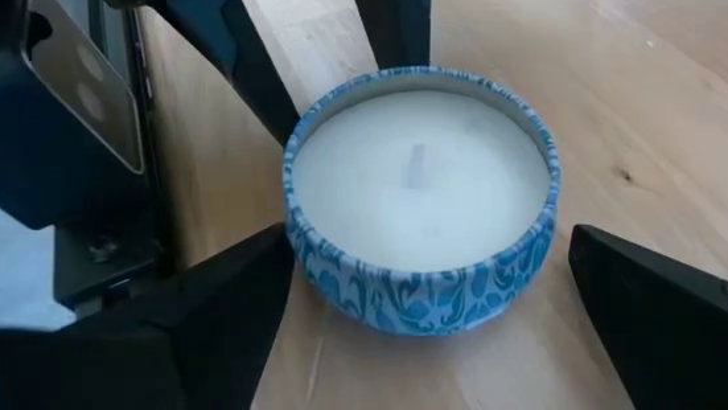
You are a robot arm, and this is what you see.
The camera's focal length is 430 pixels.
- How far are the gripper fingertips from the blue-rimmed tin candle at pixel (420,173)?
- 0.023 m
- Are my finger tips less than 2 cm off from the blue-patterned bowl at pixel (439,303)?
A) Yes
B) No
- B
